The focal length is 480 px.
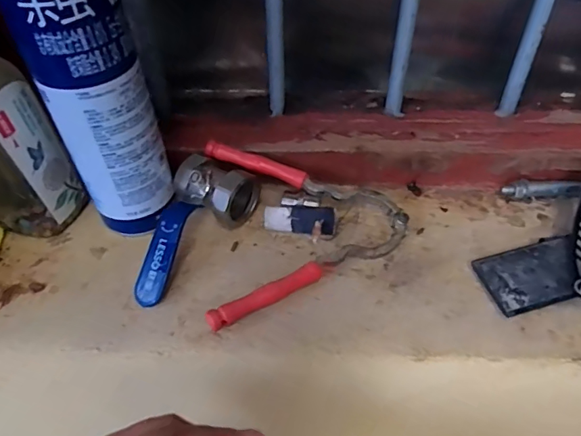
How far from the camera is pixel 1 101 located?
32.8 centimetres

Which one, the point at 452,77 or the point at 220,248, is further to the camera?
the point at 452,77

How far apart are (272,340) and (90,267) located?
0.158m

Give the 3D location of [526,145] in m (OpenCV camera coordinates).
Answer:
(0.206, -0.063, 0.415)

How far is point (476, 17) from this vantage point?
0.503 m

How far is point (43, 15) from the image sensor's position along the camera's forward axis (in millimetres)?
267

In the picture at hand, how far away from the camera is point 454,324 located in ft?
1.114

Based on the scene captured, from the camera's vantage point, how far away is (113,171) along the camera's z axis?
0.351 meters

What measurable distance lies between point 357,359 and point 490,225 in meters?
0.167

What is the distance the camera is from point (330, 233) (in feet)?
1.301

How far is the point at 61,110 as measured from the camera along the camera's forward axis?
318mm

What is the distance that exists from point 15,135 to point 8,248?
4.18 inches

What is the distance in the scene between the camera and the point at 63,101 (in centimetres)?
31.1

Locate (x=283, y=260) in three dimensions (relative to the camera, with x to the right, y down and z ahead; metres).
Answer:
(-0.005, 0.034, 0.381)

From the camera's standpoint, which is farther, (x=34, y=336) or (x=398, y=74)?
(x=398, y=74)

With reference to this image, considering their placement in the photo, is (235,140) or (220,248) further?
(235,140)

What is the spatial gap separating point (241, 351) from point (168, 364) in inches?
2.03

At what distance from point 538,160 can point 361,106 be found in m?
0.162

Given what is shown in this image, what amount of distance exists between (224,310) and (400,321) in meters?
0.123

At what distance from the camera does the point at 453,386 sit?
35.3 cm

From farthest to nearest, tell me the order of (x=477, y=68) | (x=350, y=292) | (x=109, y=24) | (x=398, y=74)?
(x=477, y=68) → (x=398, y=74) → (x=350, y=292) → (x=109, y=24)

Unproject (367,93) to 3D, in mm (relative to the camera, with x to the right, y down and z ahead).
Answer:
(75, -121, 465)

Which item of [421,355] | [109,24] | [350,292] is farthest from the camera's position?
[350,292]
